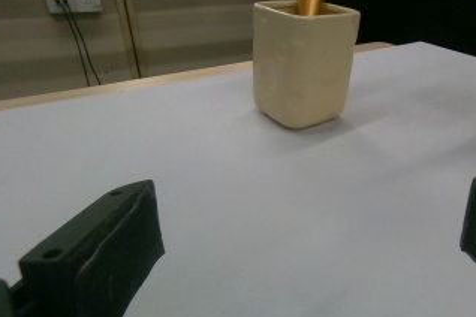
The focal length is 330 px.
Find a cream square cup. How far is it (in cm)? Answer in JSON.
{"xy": [303, 44], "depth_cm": 27.8}
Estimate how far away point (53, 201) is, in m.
0.230
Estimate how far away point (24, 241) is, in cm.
19.9
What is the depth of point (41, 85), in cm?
121.1
